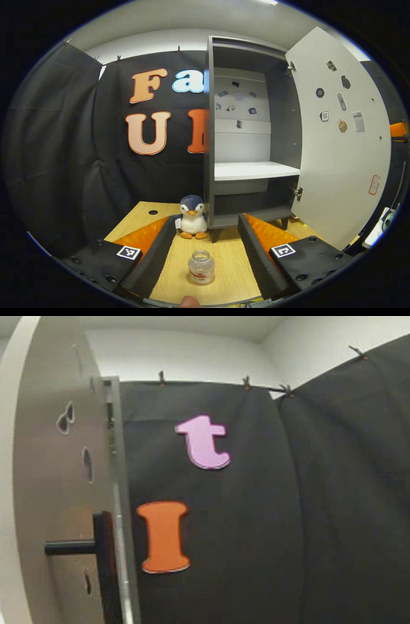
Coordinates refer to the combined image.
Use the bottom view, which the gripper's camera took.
- closer: the spot at (194, 559) or the spot at (207, 422): spot at (194, 559)
- estimated 3D distance, the spot at (167, 552) to the spot at (207, 422) (m): 0.664
- farther object (the spot at (167, 552) | the spot at (291, 434)): spot at (291, 434)
- depth reading for the spot at (140, 448) (m): 1.159
- sensor-to-spot at (207, 495) distance (m): 1.190
